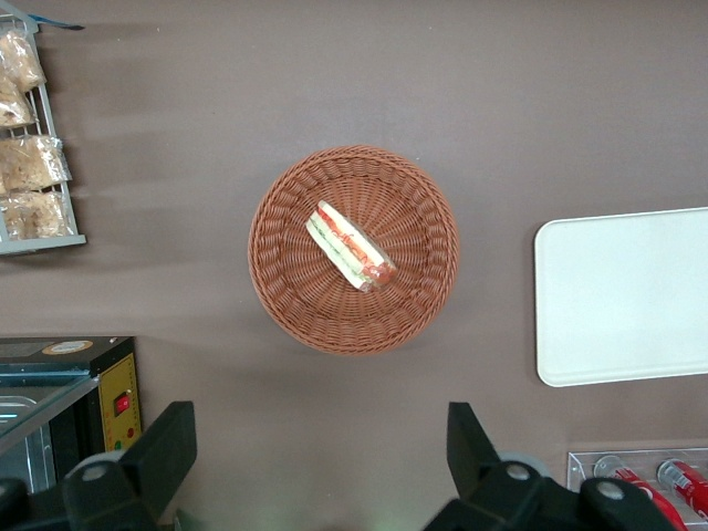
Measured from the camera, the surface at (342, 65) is 58 centimetres away.
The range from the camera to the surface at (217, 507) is 68 centimetres.
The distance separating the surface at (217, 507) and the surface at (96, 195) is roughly 51 centimetres.
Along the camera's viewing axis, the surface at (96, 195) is 60 centimetres out.
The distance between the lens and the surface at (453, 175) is 61 centimetres.
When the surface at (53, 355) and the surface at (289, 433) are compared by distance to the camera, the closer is the surface at (53, 355).
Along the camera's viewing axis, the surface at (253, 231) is 55 centimetres out.
